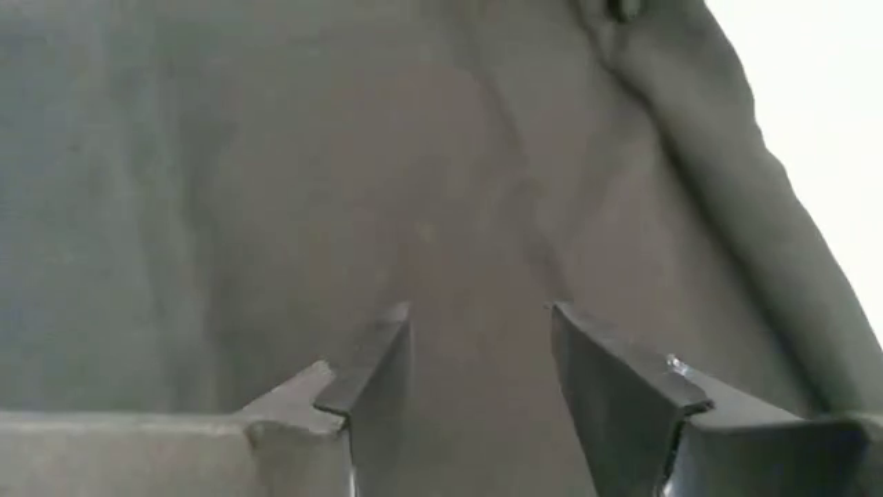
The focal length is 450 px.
**Question:** So is the cloth at (278, 181) left of the fingers, or right of them?
**Answer:** left

**Question:** What forward distance along the approach axis separates the fingertips from the cloth at (278, 181) in centimeters? Just the number.
**Answer:** 5.4

